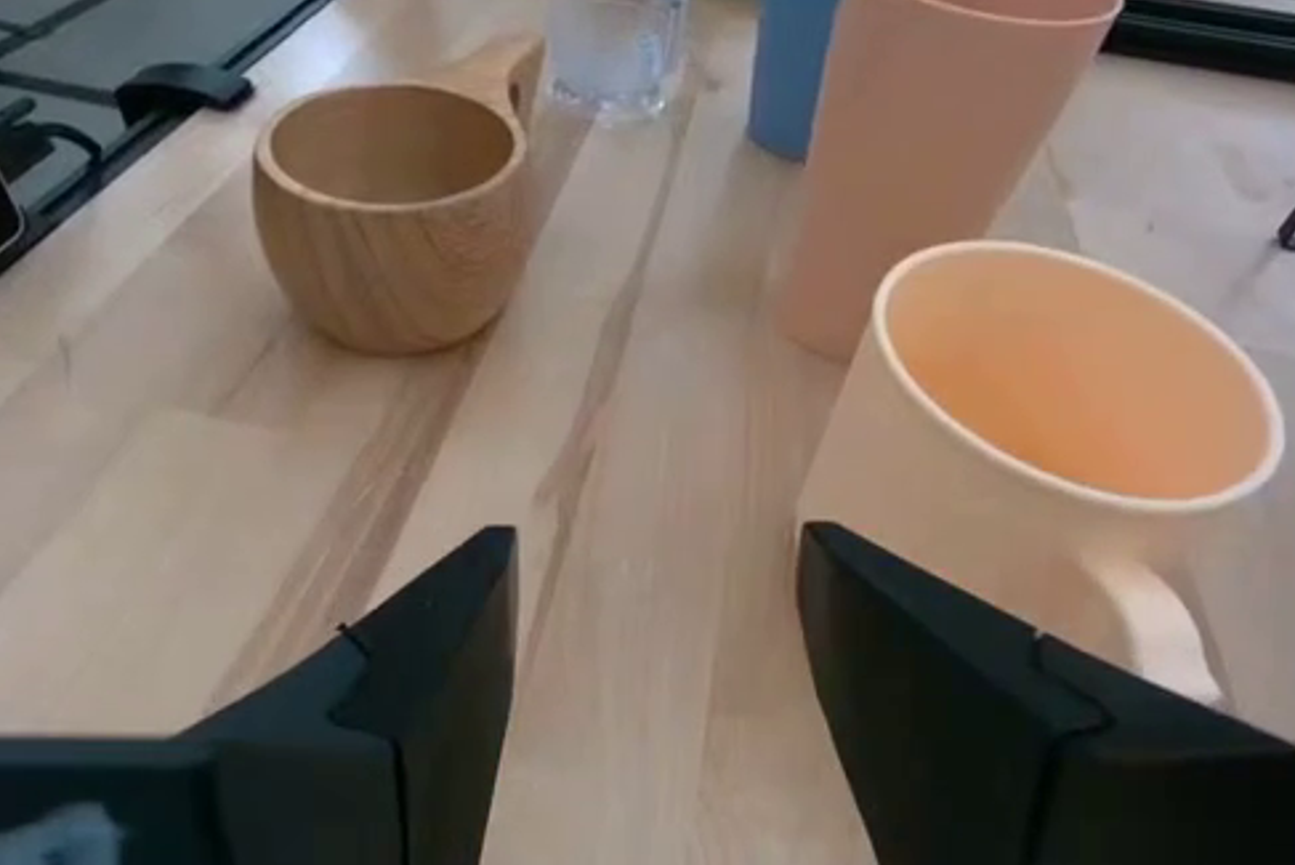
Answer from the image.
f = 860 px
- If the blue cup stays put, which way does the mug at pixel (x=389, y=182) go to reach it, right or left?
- right
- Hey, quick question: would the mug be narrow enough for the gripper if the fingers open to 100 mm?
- yes
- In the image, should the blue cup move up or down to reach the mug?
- down
